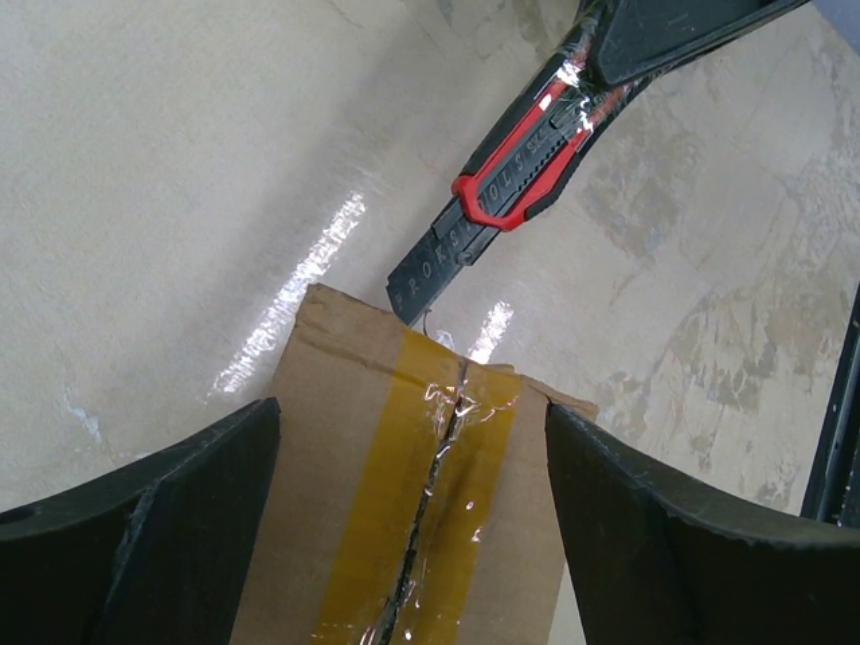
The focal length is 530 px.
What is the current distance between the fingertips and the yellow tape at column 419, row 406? 0.018 meters.
